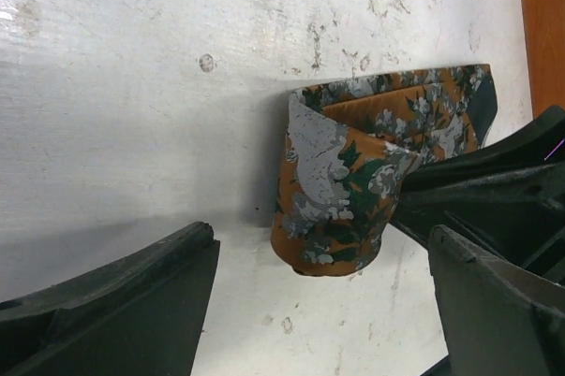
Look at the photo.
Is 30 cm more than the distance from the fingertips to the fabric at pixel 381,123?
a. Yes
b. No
a
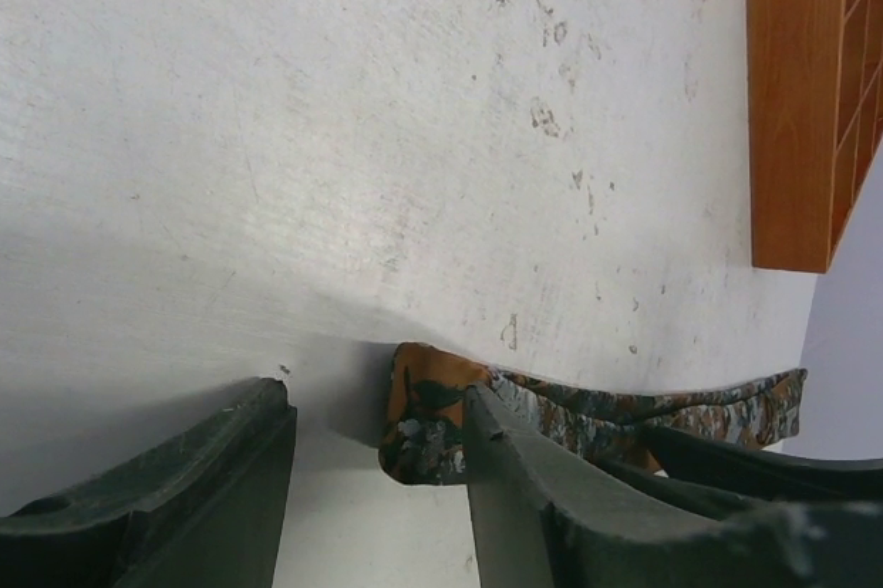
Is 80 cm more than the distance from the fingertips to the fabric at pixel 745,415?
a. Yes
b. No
a
